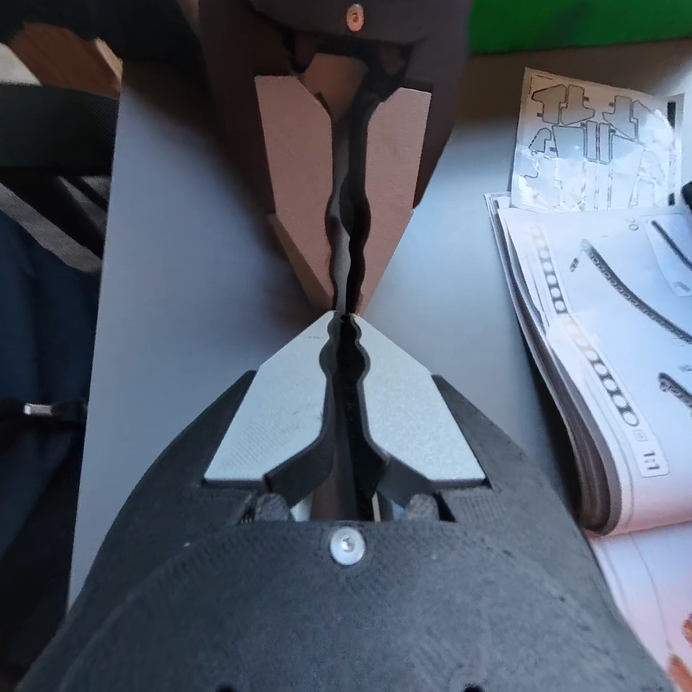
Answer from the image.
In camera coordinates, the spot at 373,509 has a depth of 14.5cm.
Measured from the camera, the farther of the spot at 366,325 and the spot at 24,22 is the spot at 24,22.
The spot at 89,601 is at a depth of 4.6cm.
